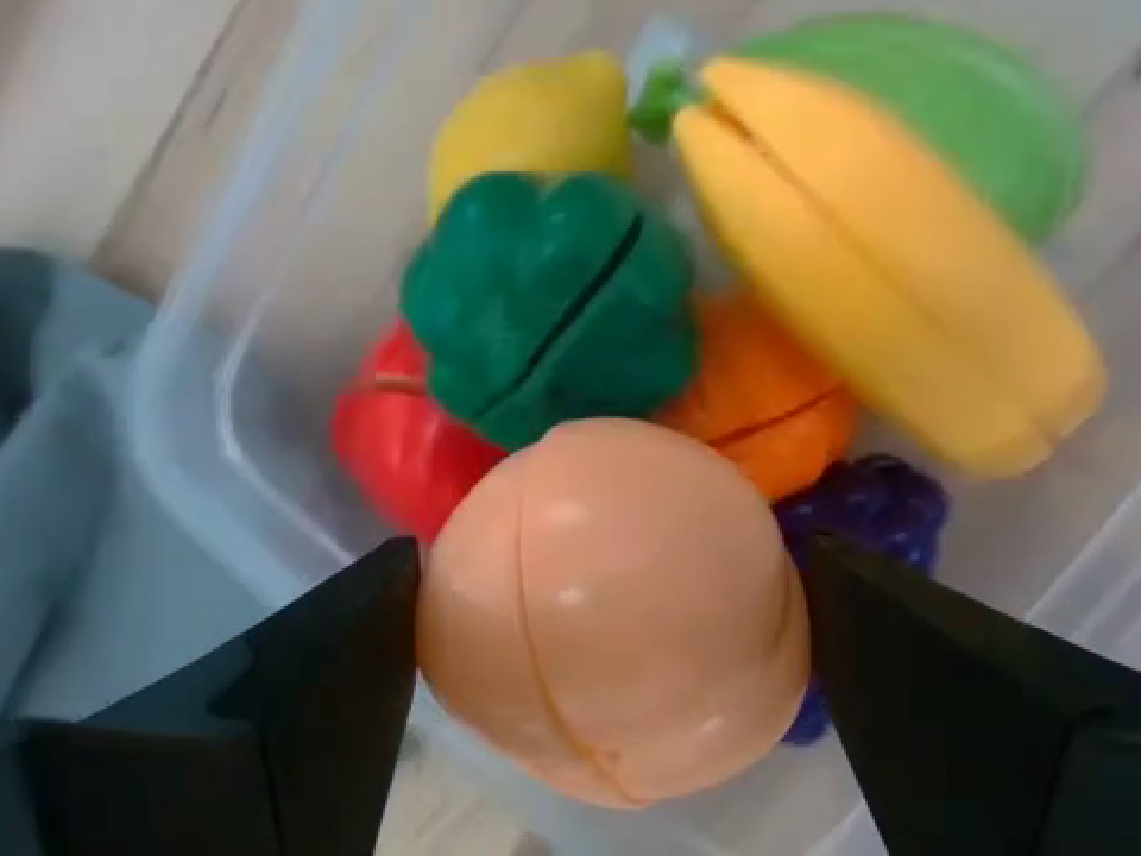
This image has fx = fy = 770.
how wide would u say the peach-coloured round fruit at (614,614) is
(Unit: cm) 5.0 cm.
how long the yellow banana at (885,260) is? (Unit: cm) 7.6 cm.
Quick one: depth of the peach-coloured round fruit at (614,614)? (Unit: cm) 8.8 cm.
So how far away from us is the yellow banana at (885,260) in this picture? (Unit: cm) 10.6 cm.
